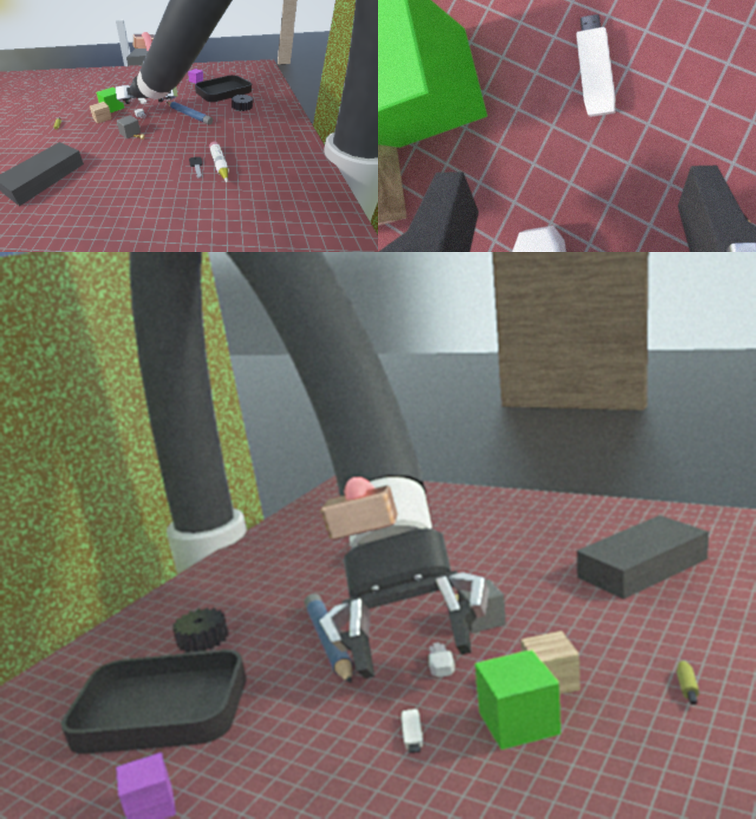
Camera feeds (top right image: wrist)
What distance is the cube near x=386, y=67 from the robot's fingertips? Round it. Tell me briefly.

Measured from the fingertips, the cube near x=386, y=67 is 7 cm away.

